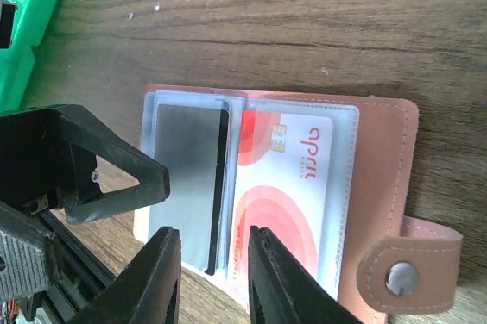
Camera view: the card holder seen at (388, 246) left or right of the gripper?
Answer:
Pretty sure it's right.
